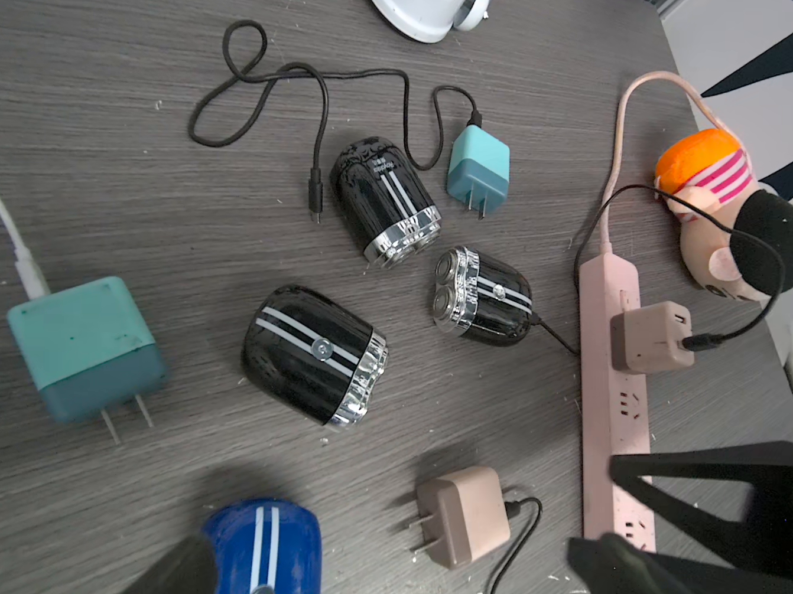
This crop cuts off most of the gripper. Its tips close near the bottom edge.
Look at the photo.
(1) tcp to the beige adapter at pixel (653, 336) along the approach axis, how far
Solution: 18.4 centimetres
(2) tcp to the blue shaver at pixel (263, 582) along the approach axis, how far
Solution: 3.7 centimetres
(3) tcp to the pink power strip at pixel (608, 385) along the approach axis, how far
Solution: 18.8 centimetres
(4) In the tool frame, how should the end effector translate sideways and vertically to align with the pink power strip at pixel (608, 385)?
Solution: 16.1 centimetres right, then 8.0 centimetres down
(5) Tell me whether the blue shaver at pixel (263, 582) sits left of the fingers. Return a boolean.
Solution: true
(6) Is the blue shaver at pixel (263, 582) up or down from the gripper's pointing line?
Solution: down
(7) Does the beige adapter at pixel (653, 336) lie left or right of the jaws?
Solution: right
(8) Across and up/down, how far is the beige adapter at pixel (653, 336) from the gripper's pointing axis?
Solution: 18.0 centimetres right, then 3.9 centimetres down
